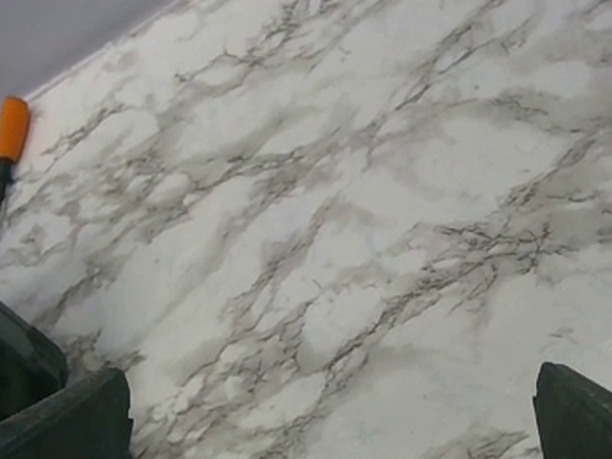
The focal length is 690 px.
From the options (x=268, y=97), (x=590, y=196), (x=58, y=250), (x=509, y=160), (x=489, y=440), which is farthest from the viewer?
(x=58, y=250)

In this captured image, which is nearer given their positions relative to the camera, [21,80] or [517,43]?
[517,43]

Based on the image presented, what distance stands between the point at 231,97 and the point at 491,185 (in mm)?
255

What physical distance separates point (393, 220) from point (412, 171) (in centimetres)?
4.0

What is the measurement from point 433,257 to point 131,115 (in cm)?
34.2

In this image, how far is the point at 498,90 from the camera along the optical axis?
0.504 m

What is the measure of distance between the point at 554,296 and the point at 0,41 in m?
0.573

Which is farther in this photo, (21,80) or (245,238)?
(21,80)

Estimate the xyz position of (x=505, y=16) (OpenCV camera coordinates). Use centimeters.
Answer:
(15.1, -16.0, 52.4)

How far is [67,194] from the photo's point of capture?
67.3 centimetres

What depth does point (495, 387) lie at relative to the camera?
42.7 centimetres

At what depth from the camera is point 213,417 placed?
514 mm

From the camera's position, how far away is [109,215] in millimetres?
638

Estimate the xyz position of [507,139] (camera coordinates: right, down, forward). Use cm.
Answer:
(14.3, -6.3, 48.6)

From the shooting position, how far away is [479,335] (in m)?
0.444

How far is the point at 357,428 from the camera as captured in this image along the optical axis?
0.459 m

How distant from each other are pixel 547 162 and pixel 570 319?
0.112m

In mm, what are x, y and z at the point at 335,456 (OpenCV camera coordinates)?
(20, 155, 459)

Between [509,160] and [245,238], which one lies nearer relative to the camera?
[509,160]

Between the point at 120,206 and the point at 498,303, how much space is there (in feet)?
1.166

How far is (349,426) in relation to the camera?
463 mm

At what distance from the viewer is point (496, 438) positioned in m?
0.415

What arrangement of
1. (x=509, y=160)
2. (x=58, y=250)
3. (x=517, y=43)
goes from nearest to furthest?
(x=509, y=160) < (x=517, y=43) < (x=58, y=250)
